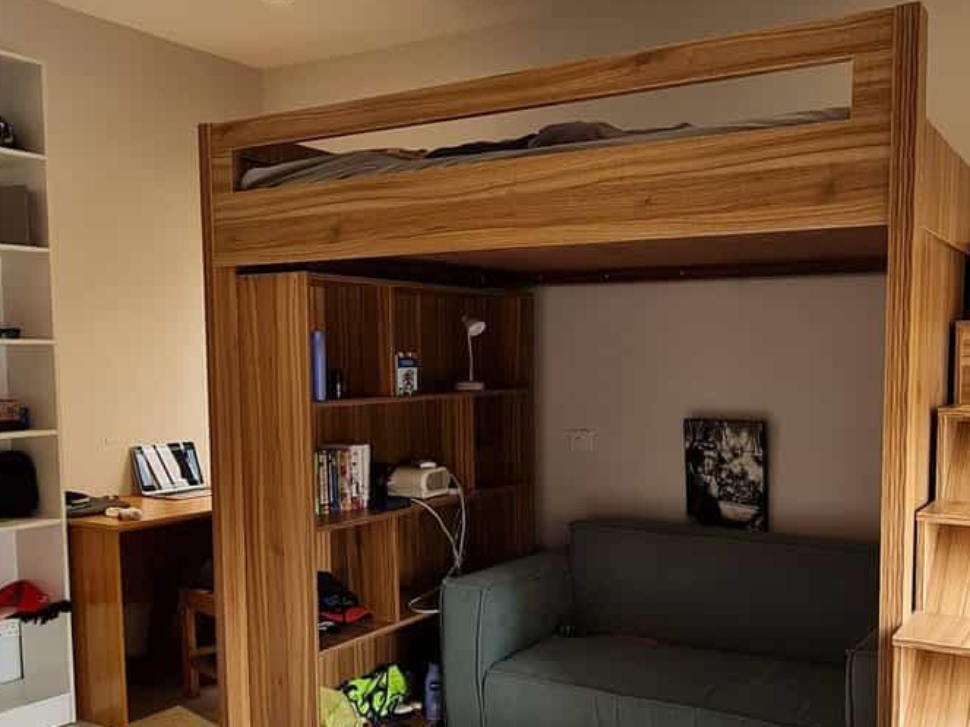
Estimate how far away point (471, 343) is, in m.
3.733
